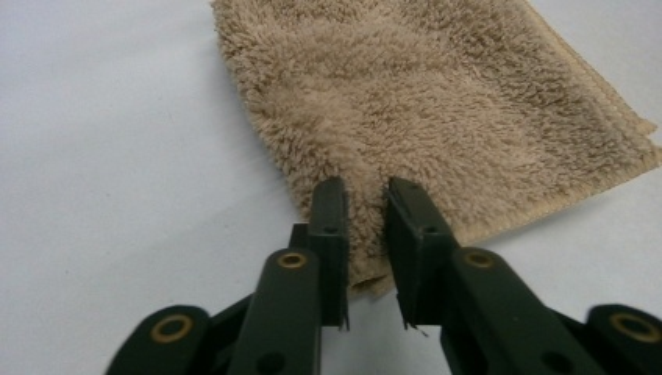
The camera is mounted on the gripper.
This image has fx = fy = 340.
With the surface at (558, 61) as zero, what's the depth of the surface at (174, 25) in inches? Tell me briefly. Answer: About 1.2 inches further away.
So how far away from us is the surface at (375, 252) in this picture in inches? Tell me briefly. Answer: 3.7 inches or so.
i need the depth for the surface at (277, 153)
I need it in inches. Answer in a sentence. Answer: I'd estimate 4.1 inches.
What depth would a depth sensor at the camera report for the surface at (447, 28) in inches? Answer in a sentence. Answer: The depth is 5.4 inches.
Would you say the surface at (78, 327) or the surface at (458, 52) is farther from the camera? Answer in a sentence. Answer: It would be the surface at (458, 52).
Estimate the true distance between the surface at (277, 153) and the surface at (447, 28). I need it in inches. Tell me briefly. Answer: Roughly 3.6 inches.
